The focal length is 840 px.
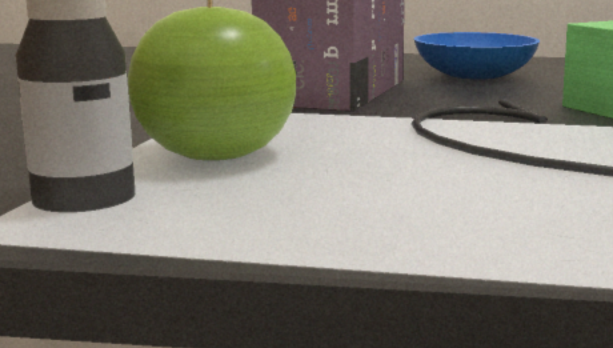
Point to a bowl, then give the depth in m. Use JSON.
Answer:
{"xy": [476, 58], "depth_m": 0.631}

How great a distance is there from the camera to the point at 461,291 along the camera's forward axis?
272 millimetres

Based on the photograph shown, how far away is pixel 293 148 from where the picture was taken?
0.453m

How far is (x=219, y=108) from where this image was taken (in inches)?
15.44

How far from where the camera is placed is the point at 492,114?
0.526 metres

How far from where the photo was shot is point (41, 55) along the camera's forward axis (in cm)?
34.1

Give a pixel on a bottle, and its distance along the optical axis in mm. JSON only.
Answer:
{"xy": [73, 100], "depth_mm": 345}

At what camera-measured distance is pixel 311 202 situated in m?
0.362

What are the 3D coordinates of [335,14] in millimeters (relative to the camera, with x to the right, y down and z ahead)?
(18, -101, 532)

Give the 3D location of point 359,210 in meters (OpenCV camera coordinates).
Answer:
(0.022, 0.015, 0.350)

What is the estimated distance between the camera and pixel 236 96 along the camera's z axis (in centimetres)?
39.3

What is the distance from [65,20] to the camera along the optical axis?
0.342 m
